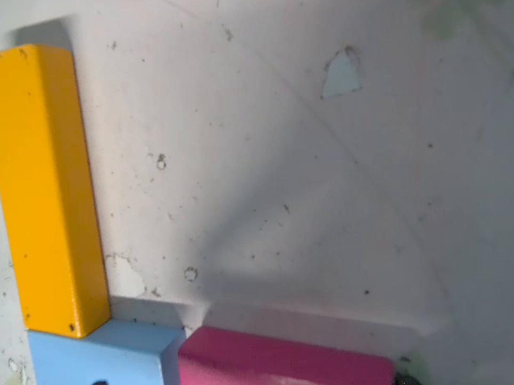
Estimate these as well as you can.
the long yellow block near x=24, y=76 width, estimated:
31 mm
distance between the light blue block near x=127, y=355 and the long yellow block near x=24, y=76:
87 mm
